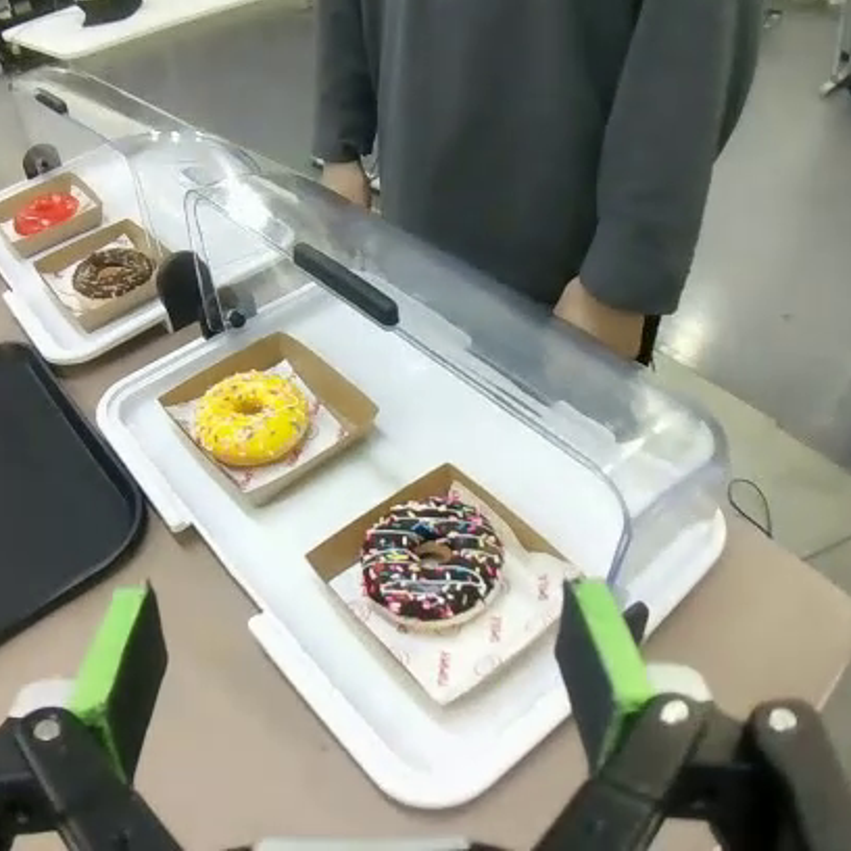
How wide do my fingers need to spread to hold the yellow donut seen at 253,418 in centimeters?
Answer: About 9.1 centimeters
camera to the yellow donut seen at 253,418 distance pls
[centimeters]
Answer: About 58.0 centimeters
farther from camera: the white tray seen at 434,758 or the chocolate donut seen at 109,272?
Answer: The chocolate donut
